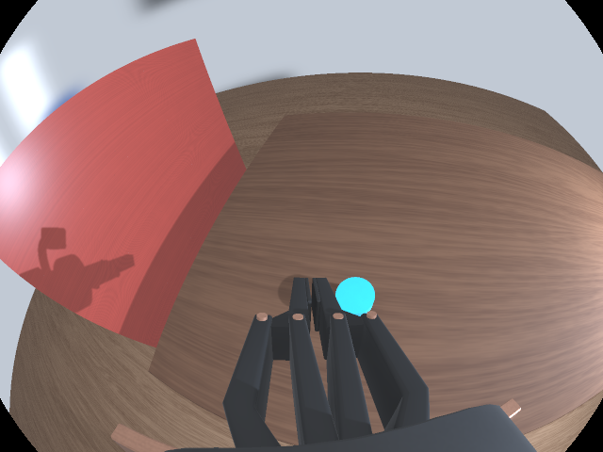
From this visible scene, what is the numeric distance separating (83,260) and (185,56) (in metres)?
0.624

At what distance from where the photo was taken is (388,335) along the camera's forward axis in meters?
0.070

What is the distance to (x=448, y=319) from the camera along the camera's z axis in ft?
0.683

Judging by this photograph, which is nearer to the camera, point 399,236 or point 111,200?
point 399,236

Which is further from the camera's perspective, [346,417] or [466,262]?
[466,262]

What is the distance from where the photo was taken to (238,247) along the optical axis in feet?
1.114

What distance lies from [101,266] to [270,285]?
405mm

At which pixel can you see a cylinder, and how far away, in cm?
[355,296], 22.3 cm

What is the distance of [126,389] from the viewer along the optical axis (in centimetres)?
70.4

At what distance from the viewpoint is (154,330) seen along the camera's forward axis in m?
0.470

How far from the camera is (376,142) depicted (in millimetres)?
460

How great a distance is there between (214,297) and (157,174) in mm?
396

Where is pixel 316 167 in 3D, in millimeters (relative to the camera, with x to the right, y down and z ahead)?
(30, -122, 434)

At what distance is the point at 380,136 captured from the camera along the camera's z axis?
477mm

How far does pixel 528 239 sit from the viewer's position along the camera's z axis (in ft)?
0.760

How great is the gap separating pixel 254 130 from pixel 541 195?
2.436 meters

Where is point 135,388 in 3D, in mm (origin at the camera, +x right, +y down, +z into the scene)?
(-946, 924, 714)

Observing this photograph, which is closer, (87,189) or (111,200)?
(87,189)
